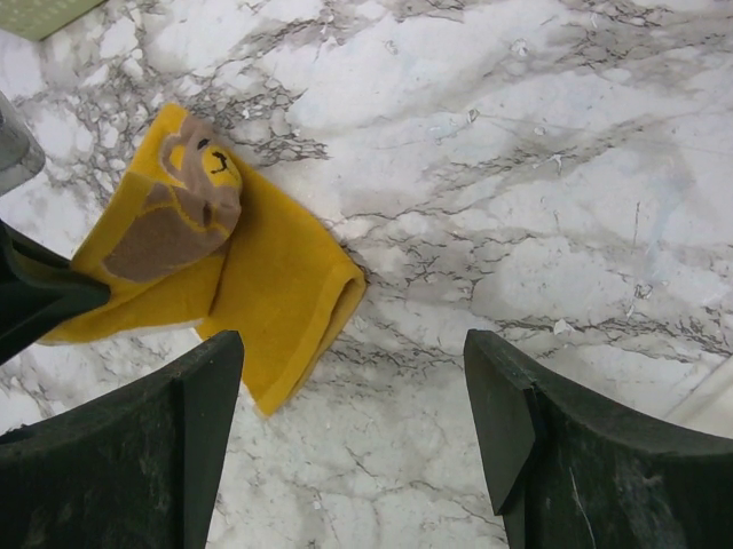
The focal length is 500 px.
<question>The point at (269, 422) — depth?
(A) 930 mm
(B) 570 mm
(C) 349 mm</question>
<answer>(C) 349 mm</answer>
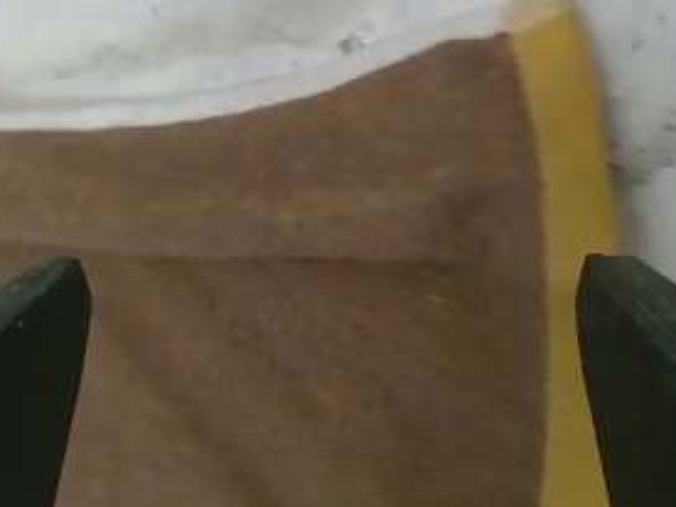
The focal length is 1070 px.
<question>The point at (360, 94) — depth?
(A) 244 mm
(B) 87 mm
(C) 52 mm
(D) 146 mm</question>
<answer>(A) 244 mm</answer>
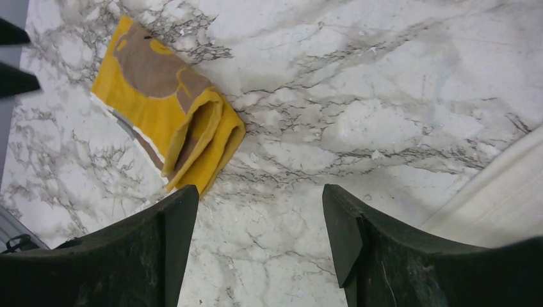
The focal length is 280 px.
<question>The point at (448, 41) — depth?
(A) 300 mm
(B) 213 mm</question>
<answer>(B) 213 mm</answer>
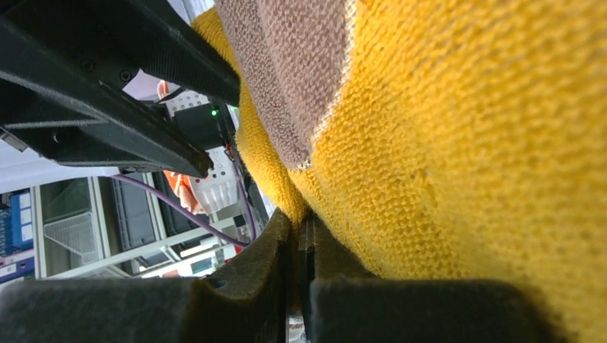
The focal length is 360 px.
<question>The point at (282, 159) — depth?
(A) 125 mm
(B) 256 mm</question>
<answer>(A) 125 mm</answer>
